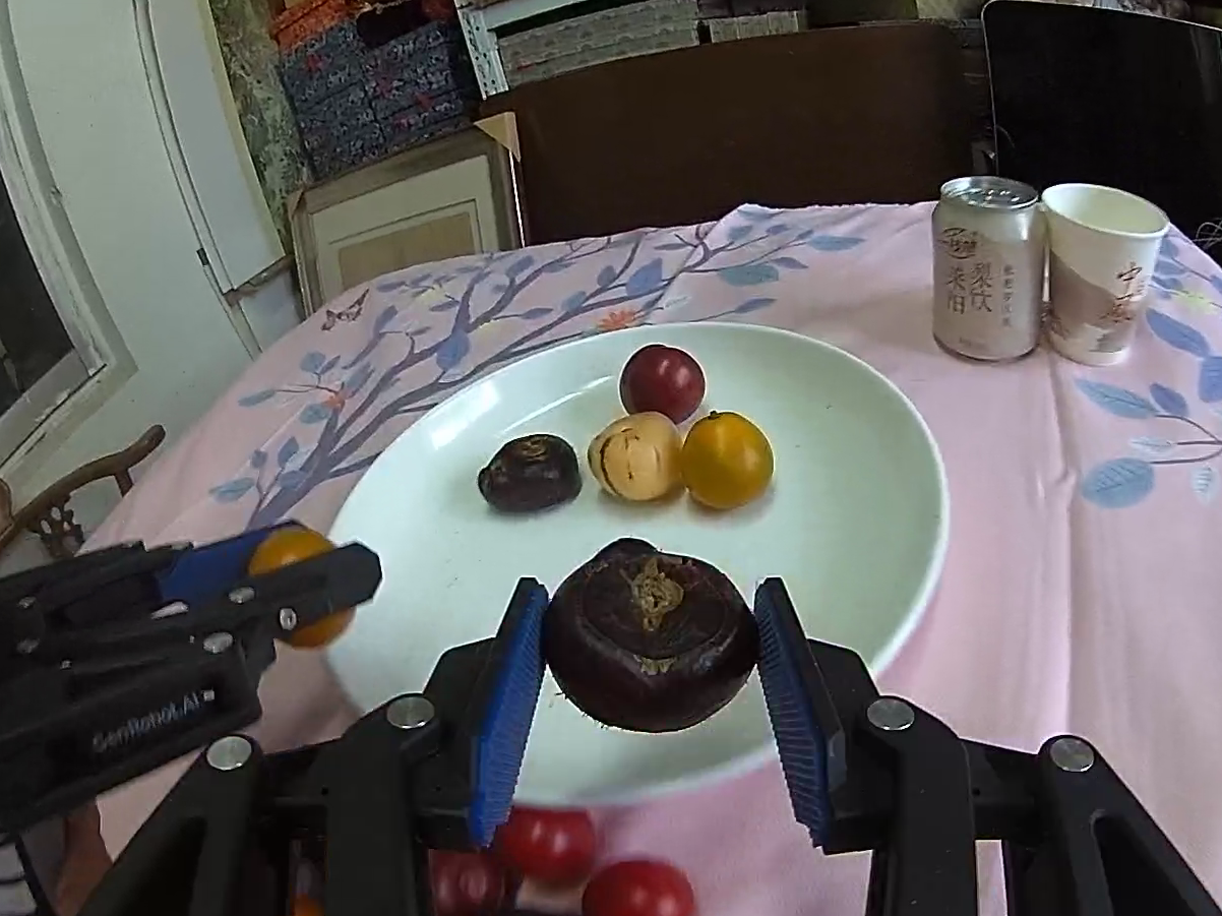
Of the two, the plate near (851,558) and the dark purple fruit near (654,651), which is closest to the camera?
The dark purple fruit.
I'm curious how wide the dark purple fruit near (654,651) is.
3.8 cm.
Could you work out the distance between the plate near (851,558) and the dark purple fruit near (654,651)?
13.7 cm.
